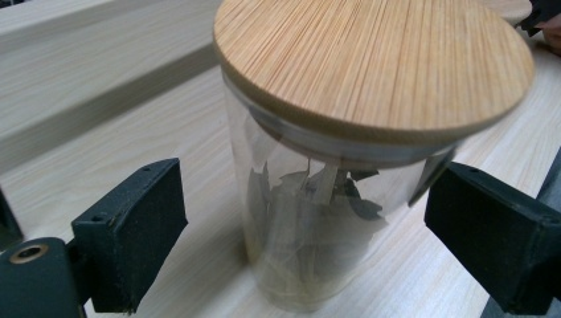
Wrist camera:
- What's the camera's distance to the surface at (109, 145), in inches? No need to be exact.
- 10 inches
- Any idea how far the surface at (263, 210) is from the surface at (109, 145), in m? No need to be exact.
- 0.20 metres
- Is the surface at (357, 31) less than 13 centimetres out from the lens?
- yes
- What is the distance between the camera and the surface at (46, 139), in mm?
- 243 millimetres
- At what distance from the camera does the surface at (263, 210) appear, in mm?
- 96 millimetres
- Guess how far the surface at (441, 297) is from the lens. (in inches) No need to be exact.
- 7 inches
